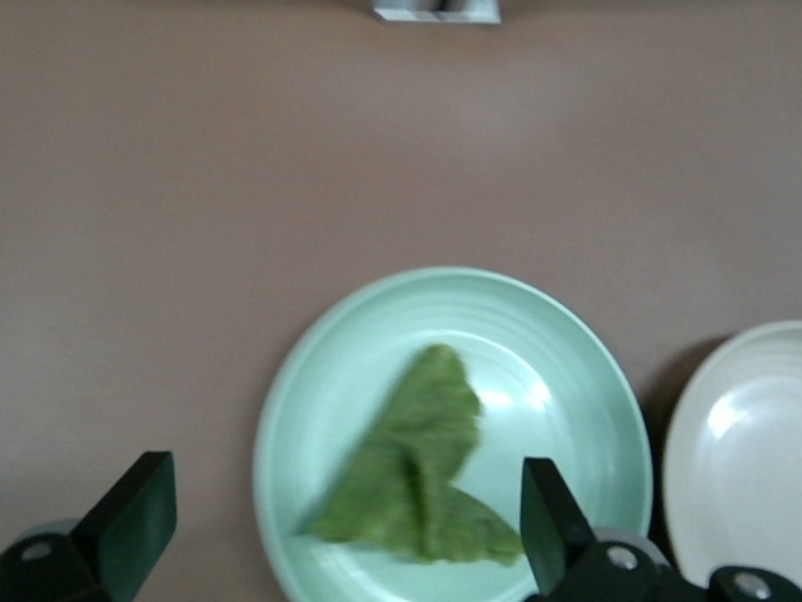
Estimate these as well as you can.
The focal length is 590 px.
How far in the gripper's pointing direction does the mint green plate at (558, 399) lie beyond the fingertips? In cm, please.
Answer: 15.3 centimetres in the pointing direction.
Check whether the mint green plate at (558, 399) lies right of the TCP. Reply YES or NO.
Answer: YES
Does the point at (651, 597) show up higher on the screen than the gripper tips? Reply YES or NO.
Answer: NO.
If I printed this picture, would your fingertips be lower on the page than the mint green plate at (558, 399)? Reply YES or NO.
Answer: YES.
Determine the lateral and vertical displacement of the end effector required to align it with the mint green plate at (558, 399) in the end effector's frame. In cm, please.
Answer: The gripper should go 10.4 centimetres to the right and 2.6 centimetres down.
